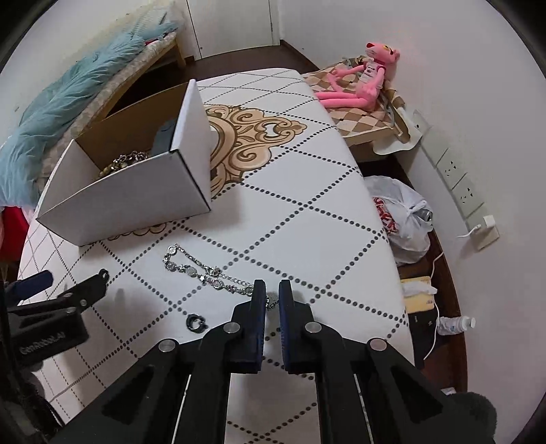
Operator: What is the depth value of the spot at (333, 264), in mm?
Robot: Close to 141 mm.
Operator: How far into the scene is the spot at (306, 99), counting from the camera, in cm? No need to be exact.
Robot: I'd say 24 cm.
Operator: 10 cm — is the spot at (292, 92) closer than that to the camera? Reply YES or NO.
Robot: NO
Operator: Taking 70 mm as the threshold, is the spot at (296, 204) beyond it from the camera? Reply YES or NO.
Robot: YES
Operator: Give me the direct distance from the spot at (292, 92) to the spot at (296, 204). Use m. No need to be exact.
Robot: It's about 0.19 m.
